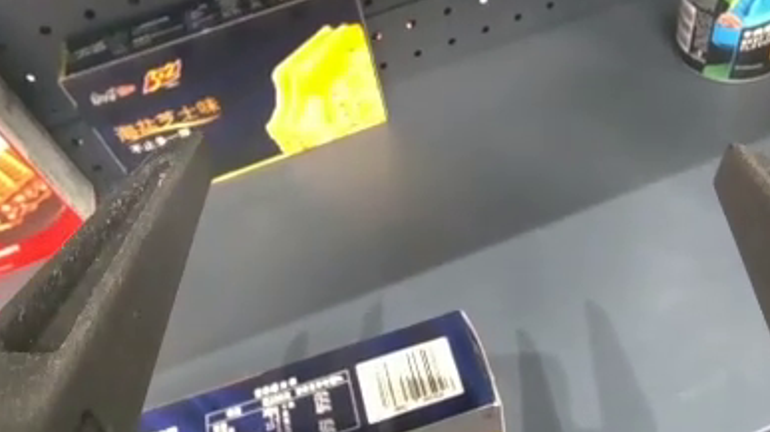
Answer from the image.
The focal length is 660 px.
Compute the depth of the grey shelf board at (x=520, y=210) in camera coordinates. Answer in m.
0.368 metres
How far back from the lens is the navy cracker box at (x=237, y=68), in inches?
14.2 inches
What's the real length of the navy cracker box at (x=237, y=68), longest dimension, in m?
0.158 metres
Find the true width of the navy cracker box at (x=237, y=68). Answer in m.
0.106 metres
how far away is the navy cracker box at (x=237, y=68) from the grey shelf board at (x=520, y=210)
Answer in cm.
17.5 centimetres
